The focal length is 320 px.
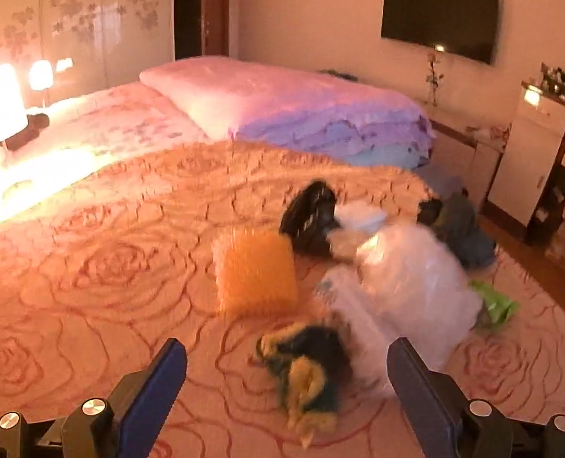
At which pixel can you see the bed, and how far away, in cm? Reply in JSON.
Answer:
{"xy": [77, 332], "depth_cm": 18.6}

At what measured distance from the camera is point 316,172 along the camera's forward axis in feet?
1.402

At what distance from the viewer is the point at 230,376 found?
0.177m

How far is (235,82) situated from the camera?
1.053 metres

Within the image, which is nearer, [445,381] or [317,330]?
[445,381]

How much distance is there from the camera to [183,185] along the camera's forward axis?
37.1cm

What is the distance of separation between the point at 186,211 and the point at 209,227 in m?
0.040

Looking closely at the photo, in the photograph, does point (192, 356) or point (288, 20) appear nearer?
point (192, 356)

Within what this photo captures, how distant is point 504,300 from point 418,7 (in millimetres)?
2338

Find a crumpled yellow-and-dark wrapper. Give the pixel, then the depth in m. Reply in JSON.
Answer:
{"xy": [306, 379], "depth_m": 0.146}

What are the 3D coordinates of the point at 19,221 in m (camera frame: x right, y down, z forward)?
(-0.319, -0.019, 0.294)

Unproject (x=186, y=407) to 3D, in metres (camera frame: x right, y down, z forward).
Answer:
(-0.055, 0.100, 0.155)

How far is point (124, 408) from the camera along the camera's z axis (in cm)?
6.6

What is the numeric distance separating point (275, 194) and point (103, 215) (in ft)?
0.634

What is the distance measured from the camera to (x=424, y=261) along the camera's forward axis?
17.6 cm

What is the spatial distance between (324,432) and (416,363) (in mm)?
96

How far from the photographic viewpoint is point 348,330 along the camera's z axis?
0.158 metres

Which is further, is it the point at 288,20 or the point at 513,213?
the point at 288,20

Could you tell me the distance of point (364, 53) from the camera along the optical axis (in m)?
2.365
